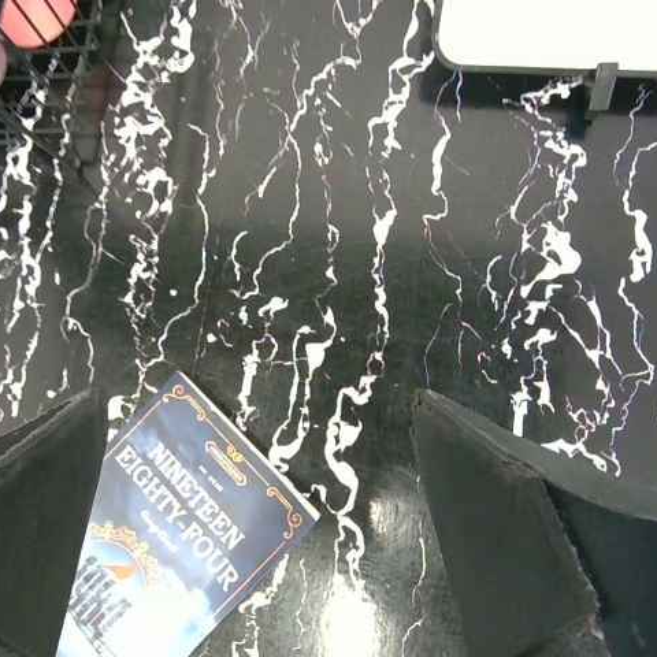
Turning the camera which way, left or right, would succeed in moving the dish rack at (41, 103) toward the centre of the frame?
Answer:
left
Hit the dish rack at (41, 103) sideways toward the nearest side edge of the frame. Which way is that, right or left?
Answer:
left
Turning the photo 90 degrees so its right edge becomes the bottom, would the blue book at (196, 516) be below or above the gripper?
Answer:
above
